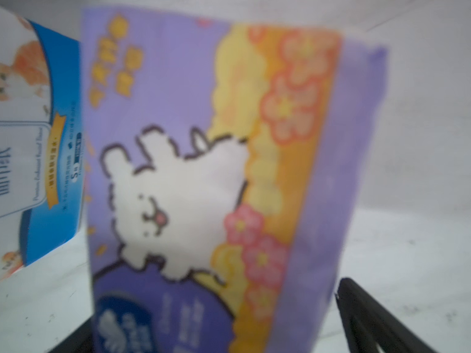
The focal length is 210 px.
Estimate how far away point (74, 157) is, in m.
0.135
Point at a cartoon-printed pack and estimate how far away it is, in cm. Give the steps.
Pixel: (18, 133)
Edges: (19, 16), (19, 269)
Size in pixels = 269 - 16 = 253 px
Real size ≈ 12.4 cm
Depth = focal length * real size / size in pixels = 210 * 12.4 / 253 = 10.3 cm
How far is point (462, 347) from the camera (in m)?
0.139
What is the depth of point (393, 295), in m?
0.139
